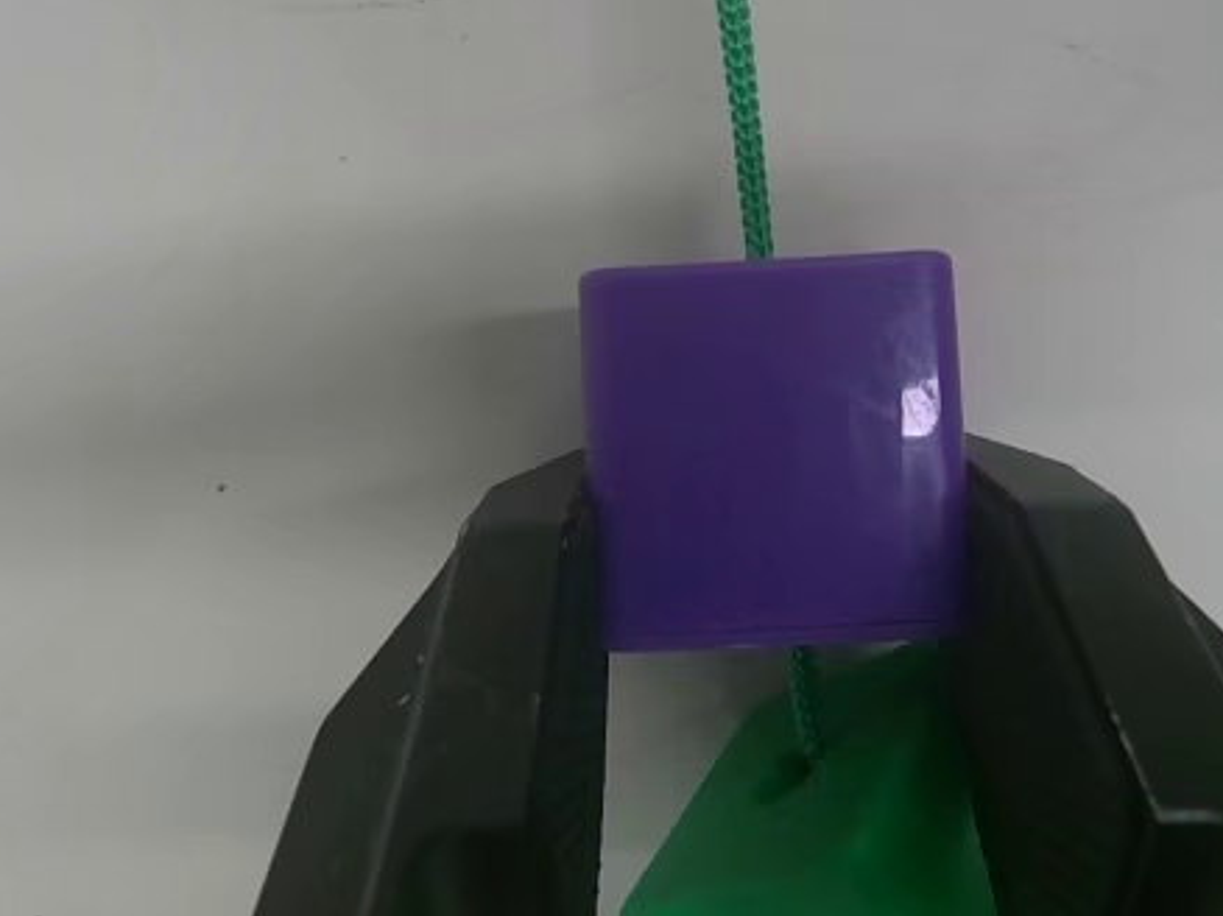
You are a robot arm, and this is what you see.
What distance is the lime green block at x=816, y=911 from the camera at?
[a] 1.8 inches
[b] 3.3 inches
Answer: b
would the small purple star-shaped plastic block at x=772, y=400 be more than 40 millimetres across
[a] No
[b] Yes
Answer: a
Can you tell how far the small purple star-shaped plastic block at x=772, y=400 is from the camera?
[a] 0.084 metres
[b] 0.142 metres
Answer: a
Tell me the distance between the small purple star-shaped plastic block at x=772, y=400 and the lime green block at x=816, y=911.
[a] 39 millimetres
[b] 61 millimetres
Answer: a
